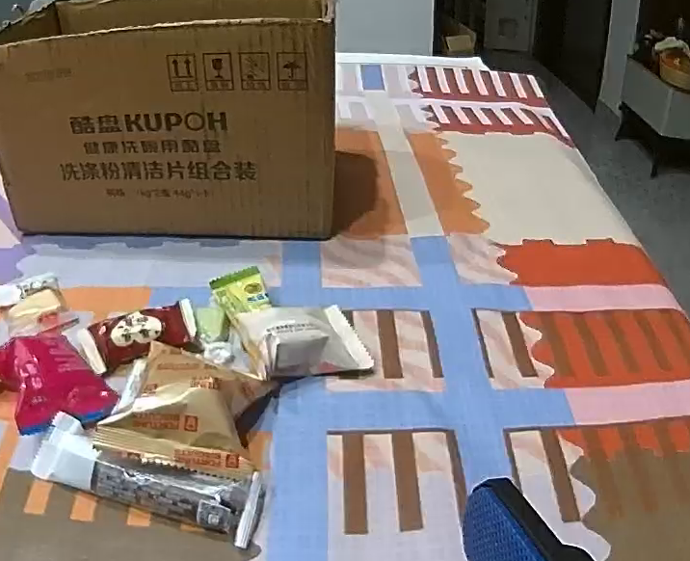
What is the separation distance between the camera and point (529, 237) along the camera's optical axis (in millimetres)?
418

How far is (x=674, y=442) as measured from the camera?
0.274 metres

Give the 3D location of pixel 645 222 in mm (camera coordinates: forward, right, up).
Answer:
(1903, 1069, 208)

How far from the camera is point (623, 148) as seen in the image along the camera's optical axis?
2.393m

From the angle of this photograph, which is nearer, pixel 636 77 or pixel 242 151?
pixel 242 151

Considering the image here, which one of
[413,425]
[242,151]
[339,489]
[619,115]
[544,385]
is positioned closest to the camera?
[339,489]

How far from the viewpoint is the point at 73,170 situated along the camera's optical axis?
1.188ft

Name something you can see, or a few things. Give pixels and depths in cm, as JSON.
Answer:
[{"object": "tan packet", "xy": [188, 413], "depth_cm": 23.7}, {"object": "white packet", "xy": [299, 340], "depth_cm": 28.9}, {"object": "light green packet", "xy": [243, 292], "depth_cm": 32.9}]

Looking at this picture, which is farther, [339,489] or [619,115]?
[619,115]

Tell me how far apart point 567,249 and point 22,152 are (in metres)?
0.385

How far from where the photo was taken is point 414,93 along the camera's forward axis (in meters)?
0.645

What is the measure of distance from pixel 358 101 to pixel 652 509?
19.57 inches

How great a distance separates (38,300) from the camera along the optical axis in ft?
1.071

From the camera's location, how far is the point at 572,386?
0.305m

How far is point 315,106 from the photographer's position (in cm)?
34.0

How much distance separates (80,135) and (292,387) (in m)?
0.211

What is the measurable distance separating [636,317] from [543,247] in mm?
88

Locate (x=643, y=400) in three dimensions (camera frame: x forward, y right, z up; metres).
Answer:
(0.298, 0.169, -0.063)
